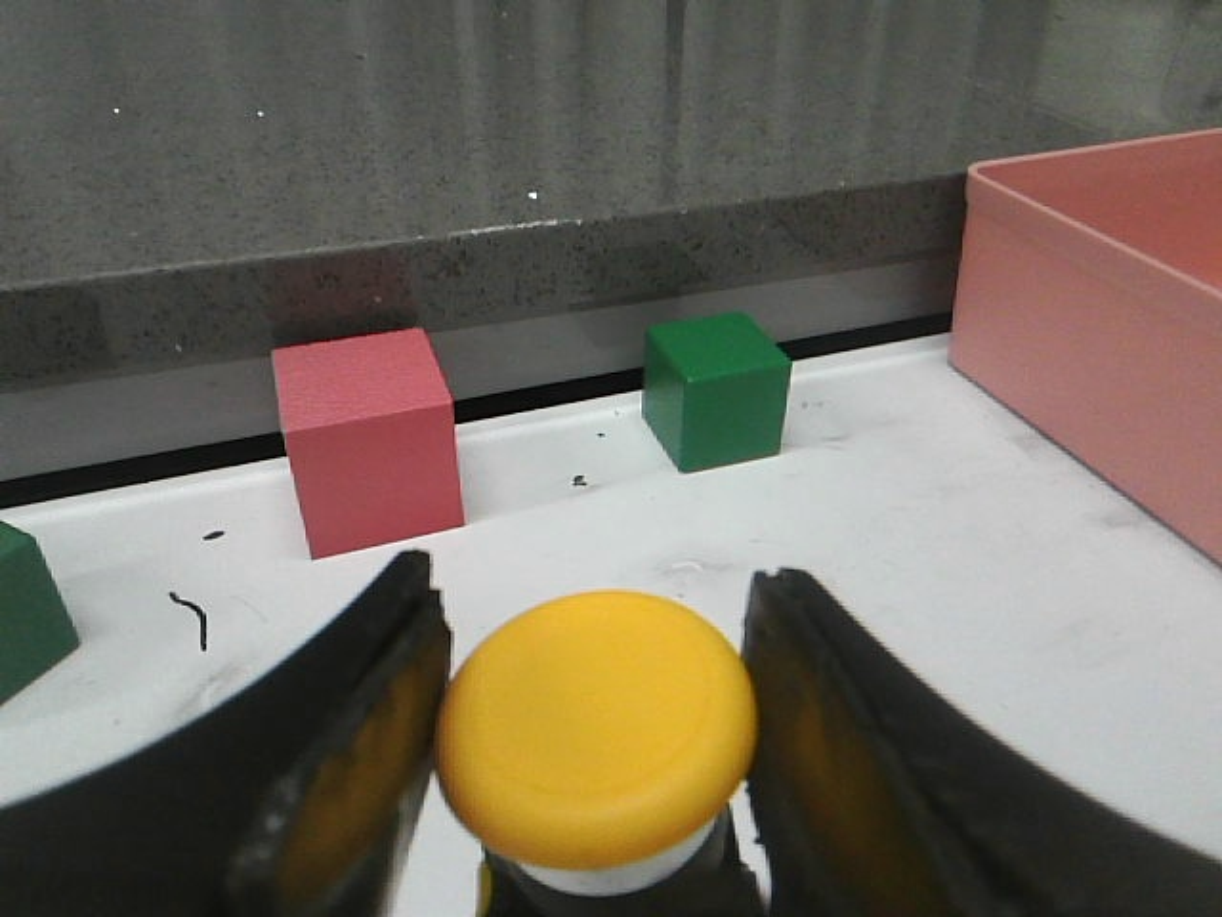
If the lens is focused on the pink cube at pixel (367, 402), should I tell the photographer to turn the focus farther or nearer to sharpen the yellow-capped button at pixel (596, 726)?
nearer
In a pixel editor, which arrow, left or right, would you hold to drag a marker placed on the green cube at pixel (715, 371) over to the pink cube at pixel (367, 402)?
left
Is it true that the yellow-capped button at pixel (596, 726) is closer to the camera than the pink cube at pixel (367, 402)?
yes
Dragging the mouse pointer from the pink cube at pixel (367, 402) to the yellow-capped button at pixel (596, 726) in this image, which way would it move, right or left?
right
